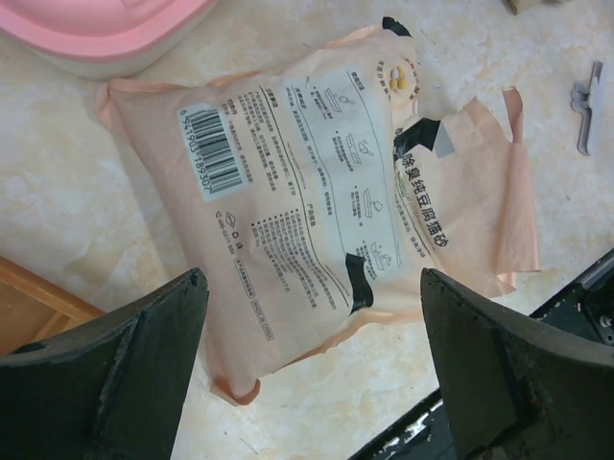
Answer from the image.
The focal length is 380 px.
Give the depth of pixel 21,105 relative to the camera.
1) 28 centimetres
2) 17 centimetres
1) 28 centimetres
Give the depth of pixel 461,117 relative to the camera.
1) 34 centimetres
2) 5 centimetres
3) 18 centimetres
4) 10 centimetres
1) 34 centimetres
Give the depth of pixel 253,349 relative to the camera.
1) 14 centimetres
2) 26 centimetres
2) 26 centimetres
Give the depth of pixel 72,368 relative to the camera.
1) 2 centimetres
2) 5 centimetres
3) 3 centimetres
4) 7 centimetres
4) 7 centimetres
